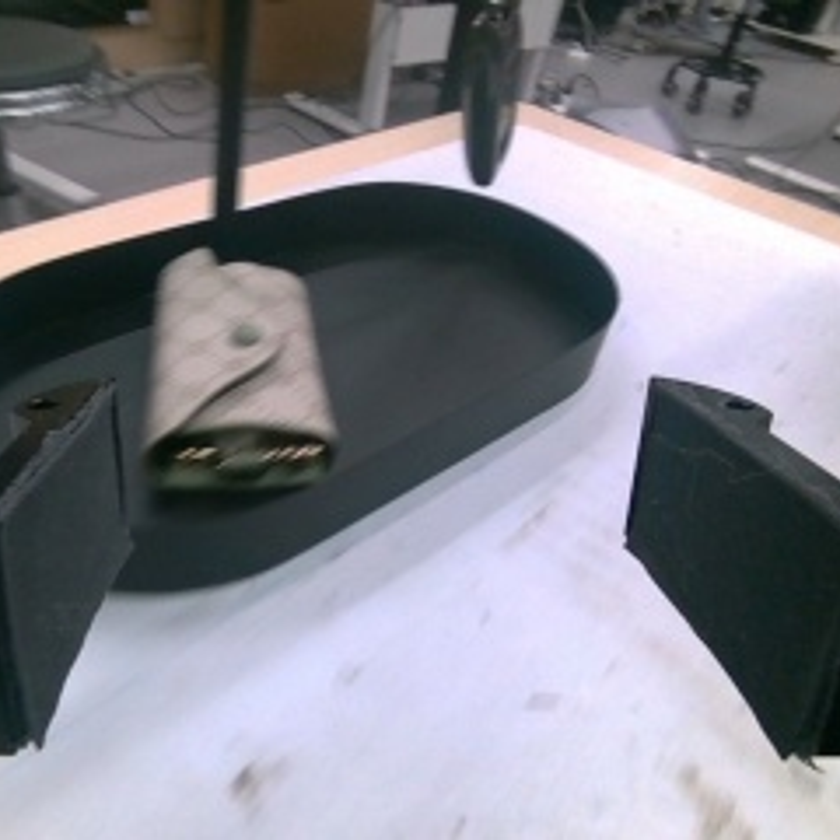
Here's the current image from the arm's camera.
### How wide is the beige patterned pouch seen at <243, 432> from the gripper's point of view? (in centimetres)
5.7 cm

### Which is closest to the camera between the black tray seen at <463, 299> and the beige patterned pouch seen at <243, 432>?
the beige patterned pouch

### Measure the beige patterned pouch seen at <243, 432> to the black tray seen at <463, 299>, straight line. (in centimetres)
17.6 cm

